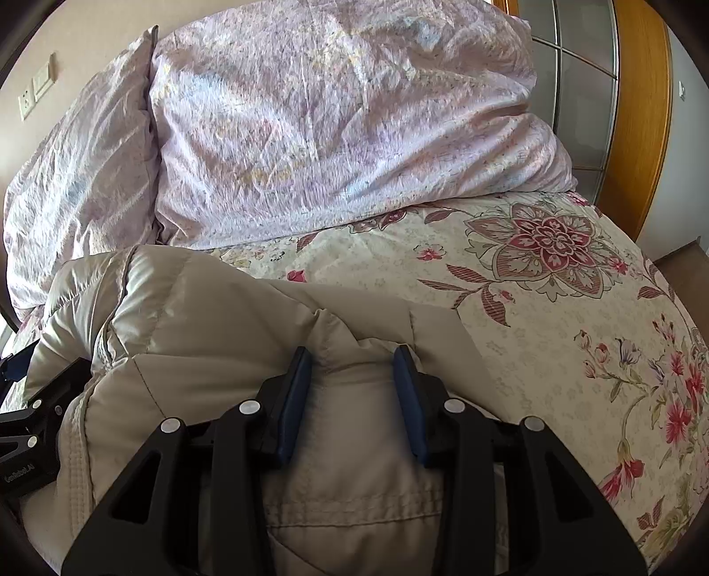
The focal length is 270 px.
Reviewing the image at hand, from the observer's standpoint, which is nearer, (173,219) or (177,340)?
(177,340)

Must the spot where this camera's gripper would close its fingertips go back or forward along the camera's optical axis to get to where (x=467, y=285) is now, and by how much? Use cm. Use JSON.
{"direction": "forward", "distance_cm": 6.9}

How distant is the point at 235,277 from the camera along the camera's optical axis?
0.369 feet

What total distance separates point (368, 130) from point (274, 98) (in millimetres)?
101

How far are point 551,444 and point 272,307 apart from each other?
4.65 inches

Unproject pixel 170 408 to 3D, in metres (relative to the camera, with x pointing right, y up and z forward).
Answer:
(-0.065, -0.043, 0.074)

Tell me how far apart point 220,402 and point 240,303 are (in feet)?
0.14

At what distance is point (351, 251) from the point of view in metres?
0.24

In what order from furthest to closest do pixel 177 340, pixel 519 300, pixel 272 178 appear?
pixel 272 178
pixel 519 300
pixel 177 340

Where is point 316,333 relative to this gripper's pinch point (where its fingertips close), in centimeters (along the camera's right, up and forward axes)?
(-1.8, 1.5, -0.6)

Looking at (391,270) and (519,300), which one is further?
(391,270)

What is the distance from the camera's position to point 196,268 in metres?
0.10

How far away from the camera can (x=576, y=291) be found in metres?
0.18

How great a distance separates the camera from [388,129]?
0.795 ft

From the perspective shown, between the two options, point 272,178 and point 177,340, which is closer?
point 177,340

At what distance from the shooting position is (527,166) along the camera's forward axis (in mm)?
259

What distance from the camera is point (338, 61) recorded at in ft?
0.66

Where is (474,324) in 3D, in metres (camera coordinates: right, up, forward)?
(0.083, -0.025, 0.173)

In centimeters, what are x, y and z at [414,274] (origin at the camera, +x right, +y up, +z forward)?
(4.9, 1.1, 21.4)

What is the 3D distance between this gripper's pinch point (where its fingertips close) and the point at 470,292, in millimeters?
112

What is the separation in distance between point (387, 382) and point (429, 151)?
23.4 cm

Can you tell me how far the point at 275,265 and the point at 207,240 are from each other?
113 mm

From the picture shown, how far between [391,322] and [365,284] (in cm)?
7.6

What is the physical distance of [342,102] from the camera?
0.22m

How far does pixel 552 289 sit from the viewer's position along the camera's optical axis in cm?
18.2

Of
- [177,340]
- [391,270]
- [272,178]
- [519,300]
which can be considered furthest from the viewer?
[272,178]

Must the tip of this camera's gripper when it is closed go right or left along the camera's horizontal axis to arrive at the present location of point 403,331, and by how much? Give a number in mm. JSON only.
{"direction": "right", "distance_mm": 24}
